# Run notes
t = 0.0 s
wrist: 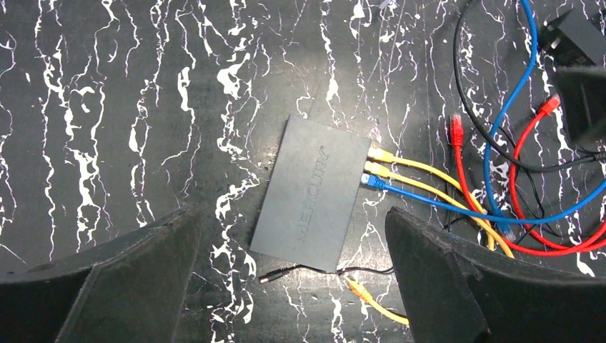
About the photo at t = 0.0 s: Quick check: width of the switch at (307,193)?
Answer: I'd put it at 9.8cm.
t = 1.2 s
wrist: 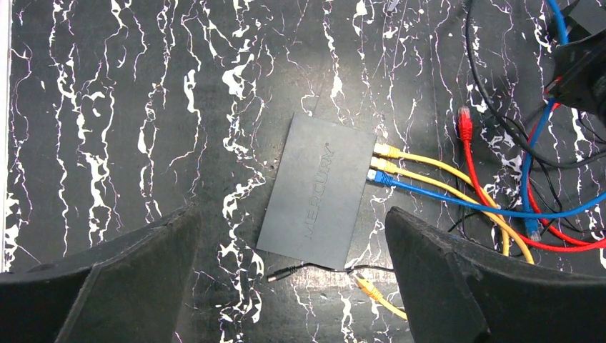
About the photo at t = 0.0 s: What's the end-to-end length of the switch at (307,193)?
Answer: 15.6cm end to end.
